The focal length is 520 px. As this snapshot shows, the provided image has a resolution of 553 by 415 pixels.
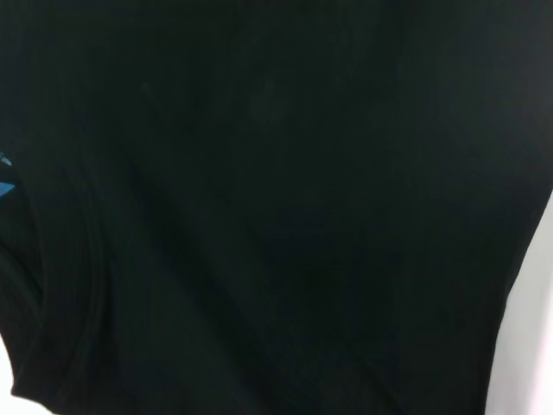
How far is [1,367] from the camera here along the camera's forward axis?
0.240 meters

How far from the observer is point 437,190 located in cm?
20.5

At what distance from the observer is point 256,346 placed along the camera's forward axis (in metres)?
0.214

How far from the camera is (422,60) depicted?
214mm

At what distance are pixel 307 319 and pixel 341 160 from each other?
0.066 metres

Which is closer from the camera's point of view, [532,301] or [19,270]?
[532,301]

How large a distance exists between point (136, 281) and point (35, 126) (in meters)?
0.093

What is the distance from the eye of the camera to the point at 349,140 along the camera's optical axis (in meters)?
0.216

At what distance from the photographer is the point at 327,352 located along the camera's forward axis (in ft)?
0.677

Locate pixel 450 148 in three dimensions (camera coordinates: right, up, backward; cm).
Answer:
(6.6, 2.4, -20.6)

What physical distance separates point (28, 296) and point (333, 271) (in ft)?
0.465

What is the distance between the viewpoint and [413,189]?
20.7 cm

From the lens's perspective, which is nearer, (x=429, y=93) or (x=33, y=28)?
(x=429, y=93)

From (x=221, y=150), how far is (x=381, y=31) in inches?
3.30

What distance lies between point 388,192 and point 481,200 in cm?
3.5

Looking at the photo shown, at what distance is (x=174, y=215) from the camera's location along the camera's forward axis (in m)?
0.230

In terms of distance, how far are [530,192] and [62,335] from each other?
20.4 cm

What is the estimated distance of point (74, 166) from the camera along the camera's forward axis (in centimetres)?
24.6

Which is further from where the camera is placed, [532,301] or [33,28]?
[33,28]

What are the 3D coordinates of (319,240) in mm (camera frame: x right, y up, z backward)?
(15, -13, -213)

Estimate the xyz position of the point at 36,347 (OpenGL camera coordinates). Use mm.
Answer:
(-110, -62, -238)
